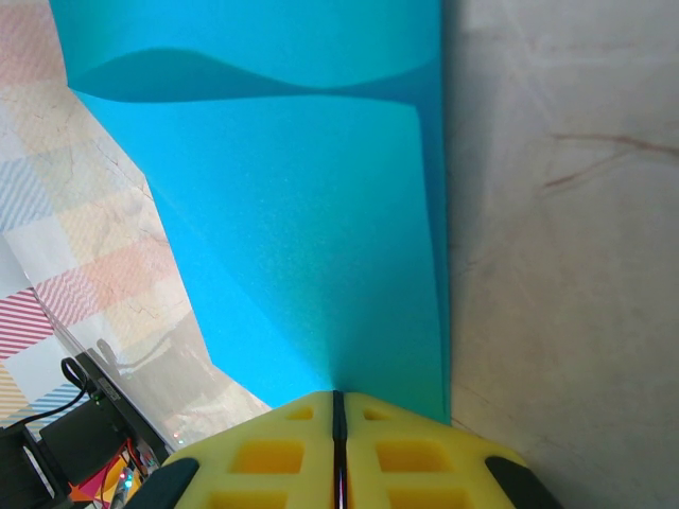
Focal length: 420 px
how to center the jaws on the paper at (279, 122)? left or right, up or down, how much
Give it in cm.
Answer:
Left: 1.0 centimetres / up: 6.2 centimetres
